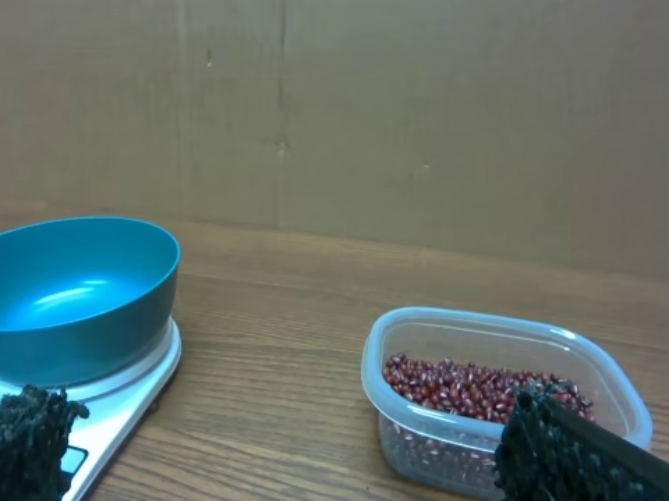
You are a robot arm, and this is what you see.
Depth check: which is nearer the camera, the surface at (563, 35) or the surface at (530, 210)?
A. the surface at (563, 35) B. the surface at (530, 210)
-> A.
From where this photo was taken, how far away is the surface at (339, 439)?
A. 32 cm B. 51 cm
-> A.
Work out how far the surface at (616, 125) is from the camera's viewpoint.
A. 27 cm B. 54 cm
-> B.
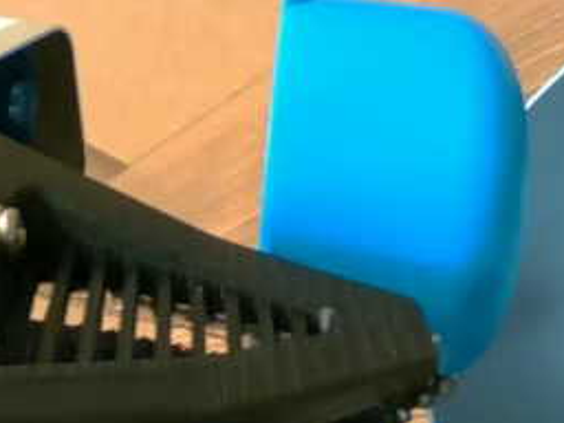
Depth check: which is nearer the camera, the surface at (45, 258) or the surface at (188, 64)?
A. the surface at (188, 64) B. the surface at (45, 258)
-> B.
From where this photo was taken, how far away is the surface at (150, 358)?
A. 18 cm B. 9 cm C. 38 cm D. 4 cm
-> B.
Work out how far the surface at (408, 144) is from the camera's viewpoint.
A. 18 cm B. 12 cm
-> B.
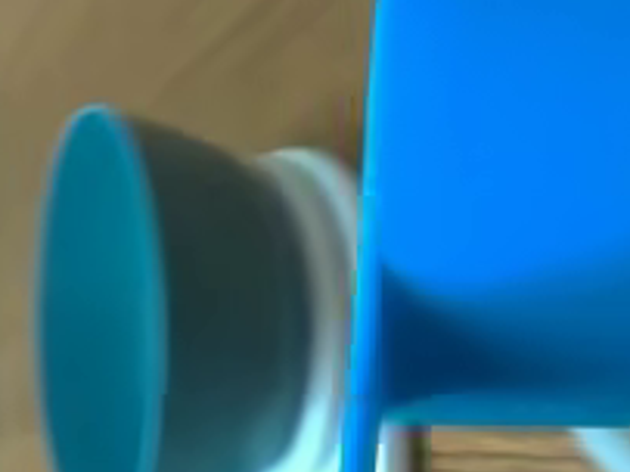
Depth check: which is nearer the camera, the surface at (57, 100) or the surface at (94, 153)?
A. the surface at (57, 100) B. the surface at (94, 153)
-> B.
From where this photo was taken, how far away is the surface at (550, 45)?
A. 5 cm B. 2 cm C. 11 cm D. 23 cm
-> C.
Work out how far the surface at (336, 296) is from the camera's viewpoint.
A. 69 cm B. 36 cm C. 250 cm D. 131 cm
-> B.
